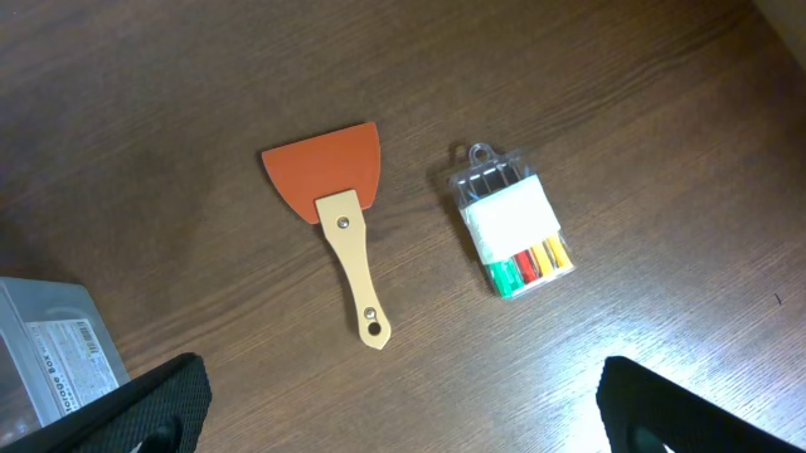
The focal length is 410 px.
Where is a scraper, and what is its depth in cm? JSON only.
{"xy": [323, 169], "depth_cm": 34.2}
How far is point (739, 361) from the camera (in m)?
0.35
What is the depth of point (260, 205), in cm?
35.0
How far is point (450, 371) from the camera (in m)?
0.34
